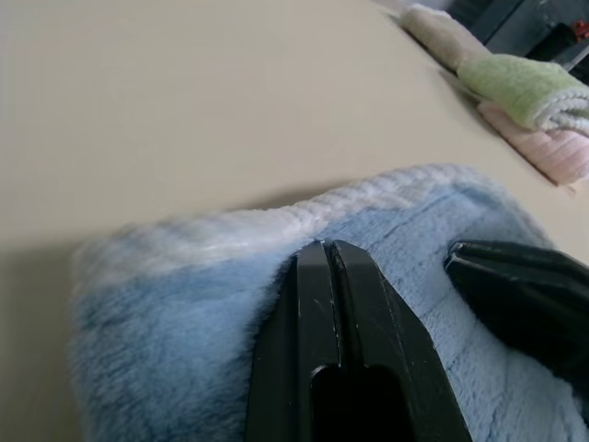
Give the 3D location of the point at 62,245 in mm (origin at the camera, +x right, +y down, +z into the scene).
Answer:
(-49, 5, 75)

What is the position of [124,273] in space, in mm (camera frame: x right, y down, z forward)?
(-30, 9, 64)

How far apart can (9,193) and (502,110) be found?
1.397 feet

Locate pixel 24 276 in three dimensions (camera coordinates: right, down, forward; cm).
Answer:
(-5.2, 1.1, 6.9)

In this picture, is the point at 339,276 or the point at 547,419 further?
the point at 547,419

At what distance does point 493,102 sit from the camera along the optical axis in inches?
15.05

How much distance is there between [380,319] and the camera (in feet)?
0.211

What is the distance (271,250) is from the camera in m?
0.083

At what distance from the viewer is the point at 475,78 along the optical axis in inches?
15.53

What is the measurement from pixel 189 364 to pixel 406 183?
3.59 inches

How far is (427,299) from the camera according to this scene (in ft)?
0.358

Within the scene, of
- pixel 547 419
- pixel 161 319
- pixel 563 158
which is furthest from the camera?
pixel 563 158

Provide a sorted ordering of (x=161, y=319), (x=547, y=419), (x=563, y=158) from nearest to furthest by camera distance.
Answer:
1. (x=161, y=319)
2. (x=547, y=419)
3. (x=563, y=158)

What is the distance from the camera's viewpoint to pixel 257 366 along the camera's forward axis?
0.062 metres

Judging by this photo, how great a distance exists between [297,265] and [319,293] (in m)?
0.011

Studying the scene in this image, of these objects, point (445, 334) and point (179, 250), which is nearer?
point (179, 250)

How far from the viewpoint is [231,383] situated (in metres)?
0.066

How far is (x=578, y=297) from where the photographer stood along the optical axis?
0.107m

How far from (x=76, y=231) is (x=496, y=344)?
125mm

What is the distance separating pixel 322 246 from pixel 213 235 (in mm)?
31

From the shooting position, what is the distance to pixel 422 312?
0.105m

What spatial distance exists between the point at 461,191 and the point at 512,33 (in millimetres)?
1081

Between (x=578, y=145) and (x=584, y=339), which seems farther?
(x=578, y=145)
